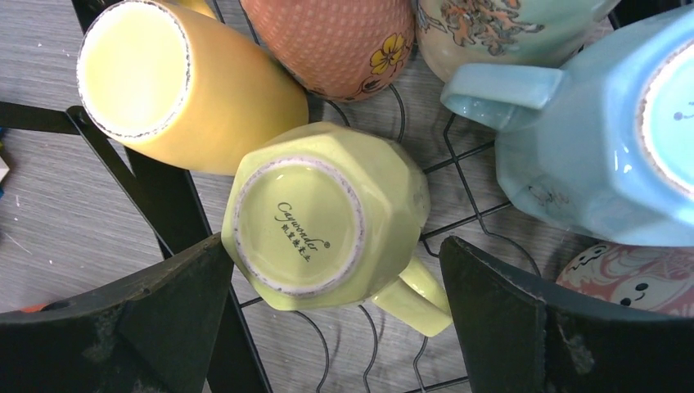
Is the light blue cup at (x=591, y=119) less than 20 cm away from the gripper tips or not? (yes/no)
Yes.

